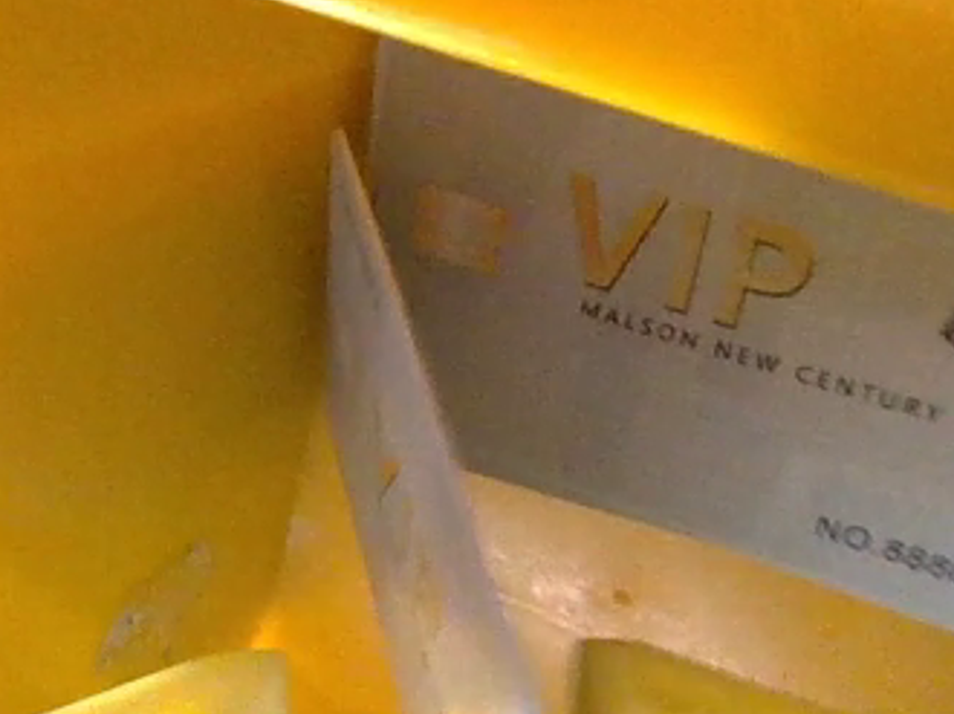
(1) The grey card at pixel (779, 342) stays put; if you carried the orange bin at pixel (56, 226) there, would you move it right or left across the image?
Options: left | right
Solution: right
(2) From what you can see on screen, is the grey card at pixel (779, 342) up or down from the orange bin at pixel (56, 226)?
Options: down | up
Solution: down
